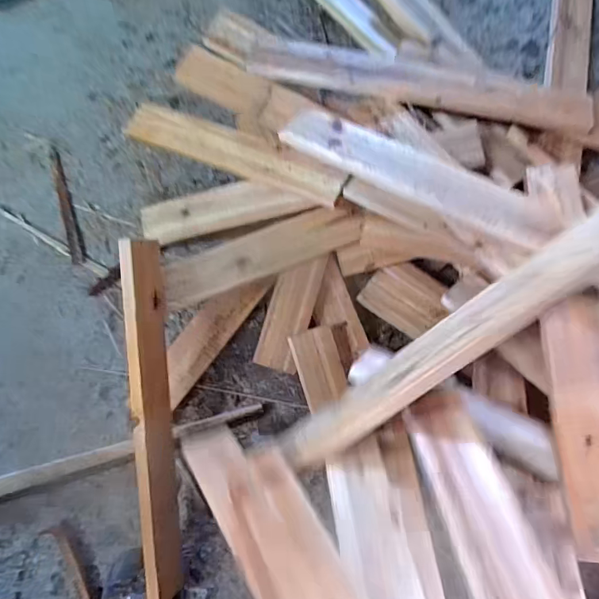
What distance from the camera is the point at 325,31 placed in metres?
0.753

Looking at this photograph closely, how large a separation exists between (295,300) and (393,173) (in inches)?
8.66

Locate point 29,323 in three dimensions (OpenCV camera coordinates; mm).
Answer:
(-412, 37, 690)

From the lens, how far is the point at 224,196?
0.669m

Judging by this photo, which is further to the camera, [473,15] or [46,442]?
[473,15]

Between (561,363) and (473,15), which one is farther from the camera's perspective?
(473,15)

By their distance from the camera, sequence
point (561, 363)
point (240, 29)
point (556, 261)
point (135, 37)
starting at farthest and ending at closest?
point (135, 37)
point (240, 29)
point (561, 363)
point (556, 261)

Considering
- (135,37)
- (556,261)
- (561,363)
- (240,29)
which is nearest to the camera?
(556,261)

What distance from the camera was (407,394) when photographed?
18.79 inches

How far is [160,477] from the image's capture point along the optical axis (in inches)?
23.52

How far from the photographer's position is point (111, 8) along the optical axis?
0.737 m

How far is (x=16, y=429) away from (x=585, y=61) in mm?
1034

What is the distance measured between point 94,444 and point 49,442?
7.2cm

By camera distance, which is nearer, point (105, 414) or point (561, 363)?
point (561, 363)

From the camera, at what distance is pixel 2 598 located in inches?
25.23

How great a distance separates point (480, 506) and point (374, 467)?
0.398ft

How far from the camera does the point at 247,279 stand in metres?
0.633

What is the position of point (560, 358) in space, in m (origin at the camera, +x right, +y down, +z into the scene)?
(0.277, 0.063, 0.480)

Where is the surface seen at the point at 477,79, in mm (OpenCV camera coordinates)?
(247, -306, 626)

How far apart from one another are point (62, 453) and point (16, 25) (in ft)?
2.234

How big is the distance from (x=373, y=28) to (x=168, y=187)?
1.331ft

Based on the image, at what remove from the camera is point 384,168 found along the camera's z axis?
0.570m

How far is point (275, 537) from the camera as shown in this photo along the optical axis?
42.6 cm
